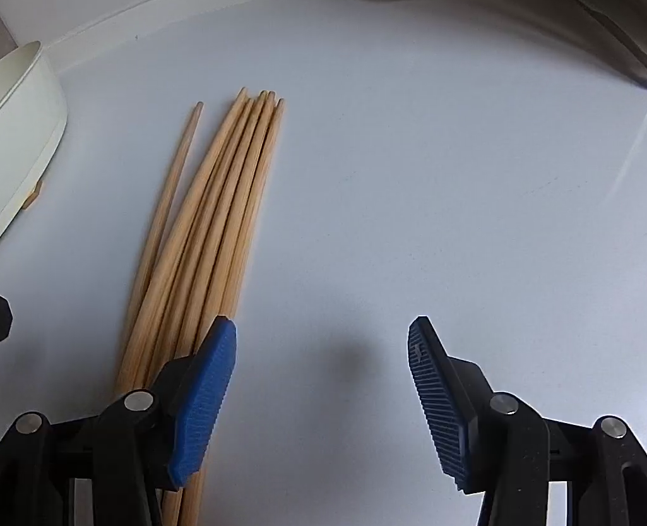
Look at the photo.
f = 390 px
Prompt: distance from camera to the spot at pixel (525, 367)?
Response: About 127 millimeters.

Prompt: distance from camera to the spot at pixel (190, 245)?
Response: About 181 millimeters.

Prompt: distance from camera to the spot at pixel (274, 36)?
Response: About 288 millimeters.

Prompt: distance from camera to the spot at pixel (390, 151)?
Response: About 193 millimeters.

Prompt: distance from camera to the spot at pixel (18, 149)?
Response: About 206 millimeters.

Prompt: distance from camera to the spot at pixel (149, 91)?
Response: About 281 millimeters.

